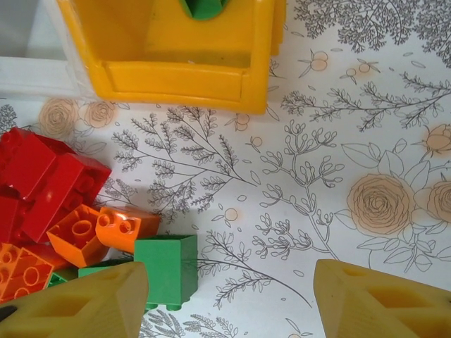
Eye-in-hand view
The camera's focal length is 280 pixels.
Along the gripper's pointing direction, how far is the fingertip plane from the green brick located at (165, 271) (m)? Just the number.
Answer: 0.055
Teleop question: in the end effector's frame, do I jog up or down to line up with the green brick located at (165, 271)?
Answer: down
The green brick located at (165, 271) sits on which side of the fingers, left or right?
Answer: left
